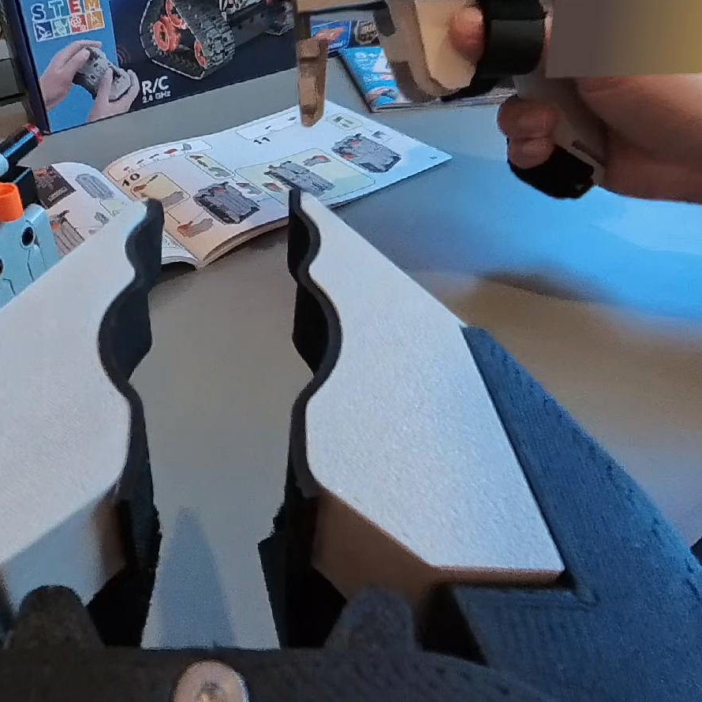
Does the spot at (145, 450) lie farther from the camera than the booklet at pixel (259, 181)?
[1] Yes
[2] No
=> 2
Distance of the spot at (263, 567) from the lens?
[1] 11.3cm
[2] 70.2cm
[3] 20.8cm
[4] 38.2cm
=> 3
Give the range difference of the spot at (628, 252) relative to the spot at (31, 627).
[1] 56.2cm
[2] 110.7cm
[3] 28.5cm
[4] 217.9cm
=> 3
Please determine whether the spot at (614, 408) is closer to the camera than the spot at (607, 300).
[1] Yes
[2] No
=> 1
Quick one: depth of the spot at (67, 379)?
[1] 8.1cm
[2] 2.0cm
[3] 4.0cm
=> 1
From the booklet at pixel (259, 181), how far is the spot at (628, 252)?
[1] 42.3cm
[2] 91.6cm
[3] 198.2cm
[4] 19.6cm
=> 4
How long would a straight line from the spot at (263, 567) to the spot at (614, 408) be?
[1] 26.8cm
[2] 90.5cm
[3] 14.6cm
[4] 49.2cm
=> 3
